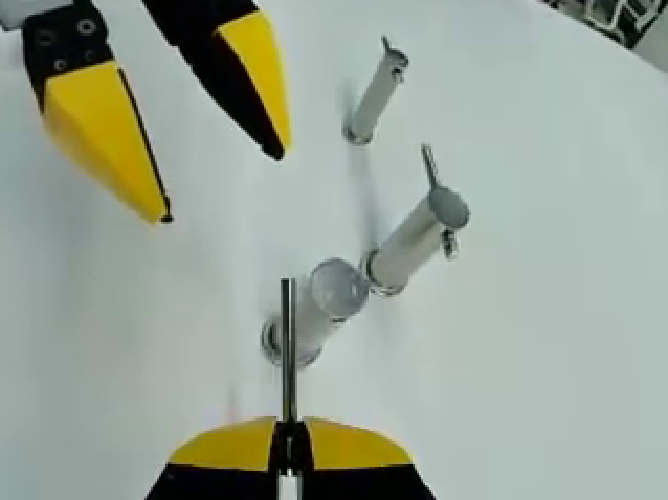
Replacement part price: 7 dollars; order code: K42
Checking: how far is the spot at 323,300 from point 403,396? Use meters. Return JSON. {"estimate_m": 0.087}
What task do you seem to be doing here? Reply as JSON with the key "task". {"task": "handling a thin metal rod near upright fixtures on a white surface"}
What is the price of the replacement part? The replacement part costs 7 dollars.
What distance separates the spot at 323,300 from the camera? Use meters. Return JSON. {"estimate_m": 0.133}
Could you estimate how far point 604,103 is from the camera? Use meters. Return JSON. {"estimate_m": 0.426}
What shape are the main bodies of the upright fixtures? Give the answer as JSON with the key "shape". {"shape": "cylinder"}
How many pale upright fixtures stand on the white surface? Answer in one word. Three
